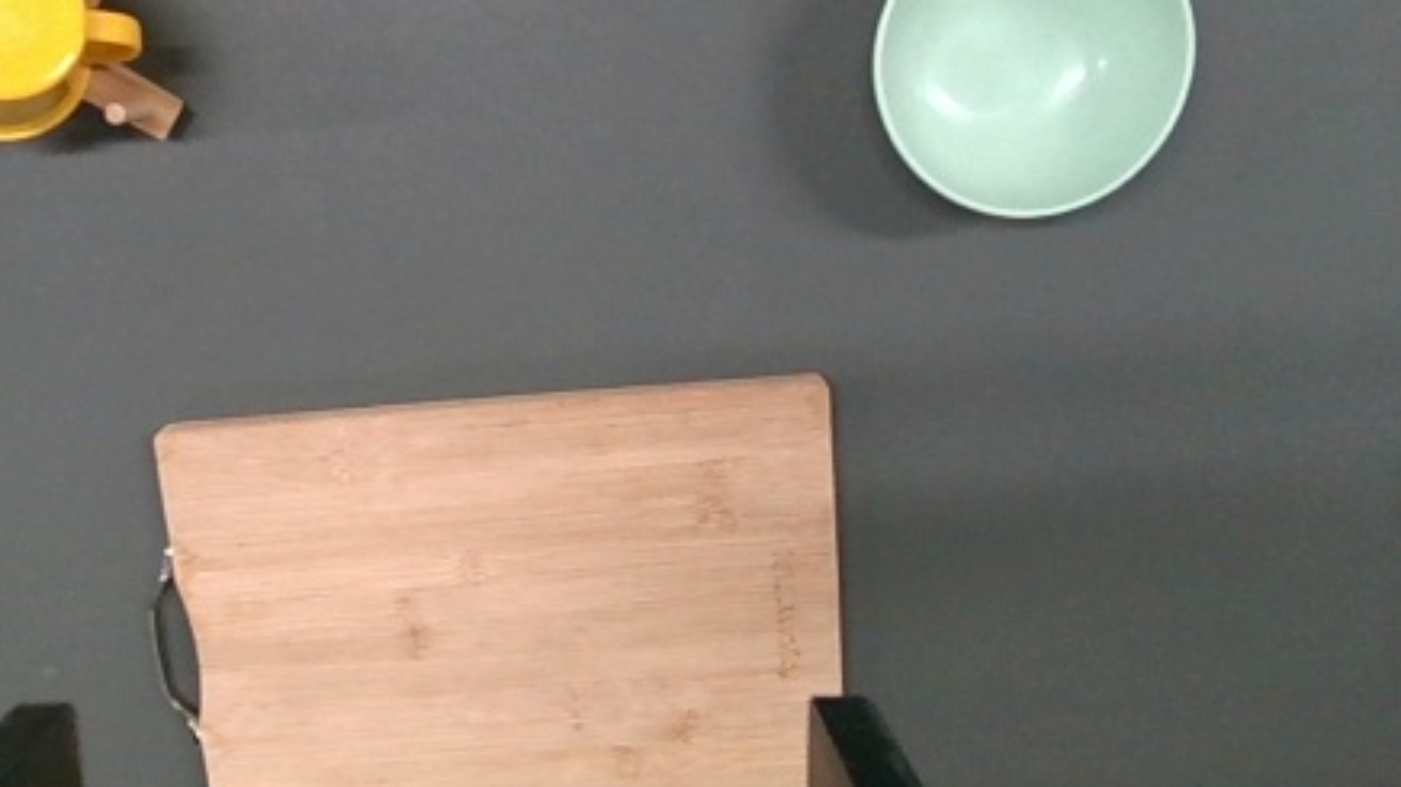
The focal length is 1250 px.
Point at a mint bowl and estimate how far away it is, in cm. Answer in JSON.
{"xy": [1033, 56], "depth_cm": 56.6}
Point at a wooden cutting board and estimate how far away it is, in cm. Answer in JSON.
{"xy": [502, 621], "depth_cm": 62.6}
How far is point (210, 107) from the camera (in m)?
0.596
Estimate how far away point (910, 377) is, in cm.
60.9
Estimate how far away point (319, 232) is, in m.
0.606
